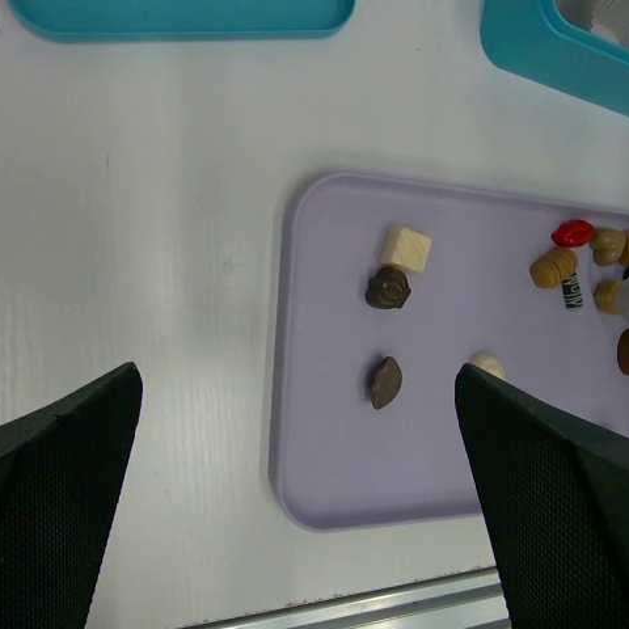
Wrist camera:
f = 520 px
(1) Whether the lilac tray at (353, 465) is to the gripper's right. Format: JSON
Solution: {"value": true}
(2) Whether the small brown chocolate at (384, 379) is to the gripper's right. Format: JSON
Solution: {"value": true}
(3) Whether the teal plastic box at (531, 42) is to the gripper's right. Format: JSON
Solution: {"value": true}
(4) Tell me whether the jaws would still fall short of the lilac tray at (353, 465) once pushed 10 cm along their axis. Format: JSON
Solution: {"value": false}
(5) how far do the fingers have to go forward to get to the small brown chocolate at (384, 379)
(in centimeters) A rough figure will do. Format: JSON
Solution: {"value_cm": 9}
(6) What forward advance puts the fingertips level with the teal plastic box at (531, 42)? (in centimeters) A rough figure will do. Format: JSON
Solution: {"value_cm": 24}
